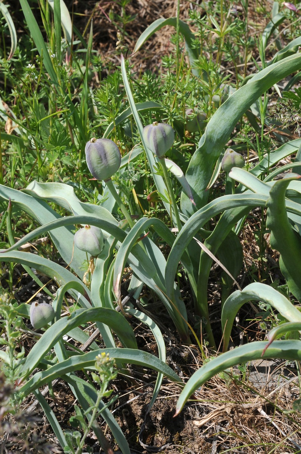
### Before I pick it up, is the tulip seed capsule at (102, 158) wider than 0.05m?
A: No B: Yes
A

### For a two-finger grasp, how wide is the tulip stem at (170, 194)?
0.004m

